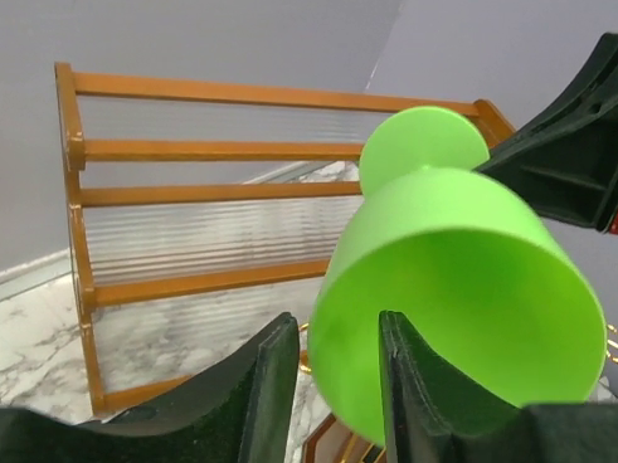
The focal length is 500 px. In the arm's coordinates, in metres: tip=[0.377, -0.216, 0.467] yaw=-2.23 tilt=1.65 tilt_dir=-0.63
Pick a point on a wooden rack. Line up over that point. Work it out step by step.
Wooden rack: at (73, 84)
Going straight down, the gripper lands at: (326, 344)
Offset right in the image ≈ -0.182 m
Offset up in the image ≈ 0.278 m
Image right, in the arm's axes = (cos(yaw), sin(yaw)) = (cos(-2.23), sin(-2.23)) = (-0.612, -0.790)
Image up, in the arm's axes = (-sin(yaw), cos(yaw)) = (0.790, -0.612)
Move = offset right × image right + offset up × image up = -0.182 × (-0.612, -0.790) + 0.278 × (0.790, -0.612) = (0.331, -0.026) m
Target = tip + move = (0.377, -0.216) + (0.331, -0.026) = (0.708, -0.242) m
Distance to move = √(0.331² + (-0.026)²) = 0.332 m
Lined up to begin with (within 0.02 m)? 0.332 ≥ 0.02, so no
